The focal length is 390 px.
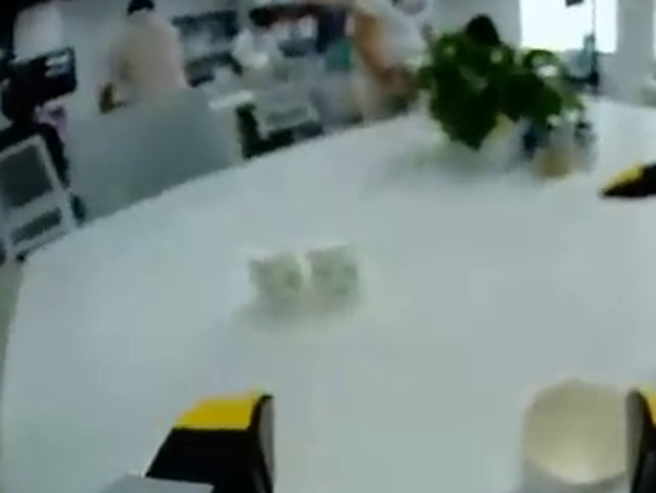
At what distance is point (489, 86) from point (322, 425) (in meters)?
0.656

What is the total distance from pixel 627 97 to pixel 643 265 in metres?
5.607

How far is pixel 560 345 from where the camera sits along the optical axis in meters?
0.349

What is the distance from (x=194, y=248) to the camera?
70.3cm

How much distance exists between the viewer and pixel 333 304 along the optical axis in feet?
1.613

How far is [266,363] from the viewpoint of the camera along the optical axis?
41.9cm

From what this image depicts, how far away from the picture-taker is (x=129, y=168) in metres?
1.025

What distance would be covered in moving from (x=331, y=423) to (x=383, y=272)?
0.248 meters

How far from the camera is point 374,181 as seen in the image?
85.0cm

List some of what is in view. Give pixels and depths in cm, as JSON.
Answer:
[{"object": "white worktop", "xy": [419, 386], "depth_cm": 35.2}]

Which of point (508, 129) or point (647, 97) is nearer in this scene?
point (508, 129)

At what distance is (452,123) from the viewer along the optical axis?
0.785 meters

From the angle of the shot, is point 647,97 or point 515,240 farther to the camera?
point 647,97

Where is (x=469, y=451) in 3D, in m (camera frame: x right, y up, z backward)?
(0.105, -0.170, -0.278)

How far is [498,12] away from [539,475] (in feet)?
22.494

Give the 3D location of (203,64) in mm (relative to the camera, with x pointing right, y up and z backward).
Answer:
(-1717, 2214, -4504)

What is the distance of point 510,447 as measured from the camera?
26.9 cm

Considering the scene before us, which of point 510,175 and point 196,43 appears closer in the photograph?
point 510,175
